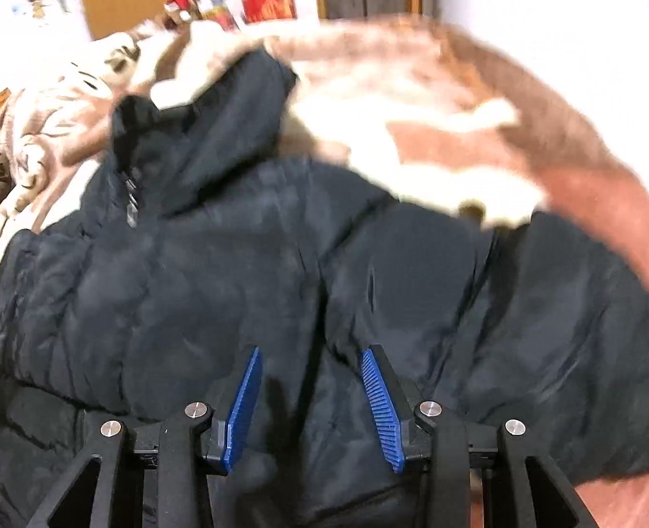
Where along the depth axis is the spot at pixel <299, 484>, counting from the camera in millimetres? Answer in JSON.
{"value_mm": 113}
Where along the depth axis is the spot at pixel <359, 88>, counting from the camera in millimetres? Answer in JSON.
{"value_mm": 394}
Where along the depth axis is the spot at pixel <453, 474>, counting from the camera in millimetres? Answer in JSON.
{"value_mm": 48}
